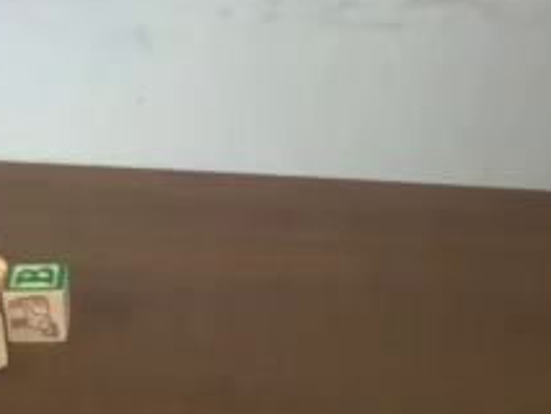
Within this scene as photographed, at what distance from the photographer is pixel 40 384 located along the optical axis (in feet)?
1.26

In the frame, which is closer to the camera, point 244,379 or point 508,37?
point 244,379

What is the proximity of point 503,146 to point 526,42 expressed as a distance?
0.245ft

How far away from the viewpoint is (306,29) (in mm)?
585

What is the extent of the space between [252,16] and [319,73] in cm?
6.1

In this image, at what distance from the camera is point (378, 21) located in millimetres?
584

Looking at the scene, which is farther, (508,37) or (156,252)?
(508,37)

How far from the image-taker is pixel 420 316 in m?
0.47

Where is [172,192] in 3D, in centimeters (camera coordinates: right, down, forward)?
(-7.4, -0.9, 58.9)

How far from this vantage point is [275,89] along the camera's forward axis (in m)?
0.60

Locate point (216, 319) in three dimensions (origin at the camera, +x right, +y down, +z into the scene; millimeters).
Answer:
(-33, 61, 447)

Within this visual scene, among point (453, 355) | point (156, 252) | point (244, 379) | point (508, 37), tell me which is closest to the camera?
point (244, 379)

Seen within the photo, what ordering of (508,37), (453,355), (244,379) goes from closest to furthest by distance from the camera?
(244,379) → (453,355) → (508,37)

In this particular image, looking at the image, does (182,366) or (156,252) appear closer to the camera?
(182,366)

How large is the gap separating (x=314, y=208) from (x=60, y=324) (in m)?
0.22

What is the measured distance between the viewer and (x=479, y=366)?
1.402ft

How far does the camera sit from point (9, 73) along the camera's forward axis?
0.59 meters

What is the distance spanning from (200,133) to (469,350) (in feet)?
0.88

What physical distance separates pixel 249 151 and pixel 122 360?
0.827ft

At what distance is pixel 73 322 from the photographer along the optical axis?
0.43 m

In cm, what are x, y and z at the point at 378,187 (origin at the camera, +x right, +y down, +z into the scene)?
(7.3, -1.3, 62.3)

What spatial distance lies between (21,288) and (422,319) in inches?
8.43

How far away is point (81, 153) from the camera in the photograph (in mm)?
622
